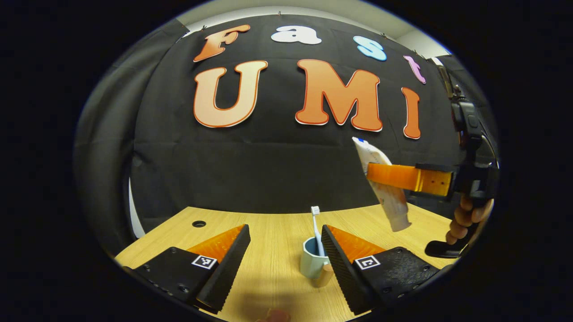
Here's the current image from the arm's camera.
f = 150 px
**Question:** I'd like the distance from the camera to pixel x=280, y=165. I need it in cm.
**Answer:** roughly 54.0 cm

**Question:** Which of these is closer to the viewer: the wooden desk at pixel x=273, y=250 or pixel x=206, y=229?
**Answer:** the wooden desk at pixel x=273, y=250

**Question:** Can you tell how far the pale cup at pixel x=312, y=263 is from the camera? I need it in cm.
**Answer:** roughly 21.8 cm

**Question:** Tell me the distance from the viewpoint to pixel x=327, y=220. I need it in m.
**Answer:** roughly 0.528 m

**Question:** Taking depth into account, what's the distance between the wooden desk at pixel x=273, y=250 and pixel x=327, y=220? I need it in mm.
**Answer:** roughly 275 mm

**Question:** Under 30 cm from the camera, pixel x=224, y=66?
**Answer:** no

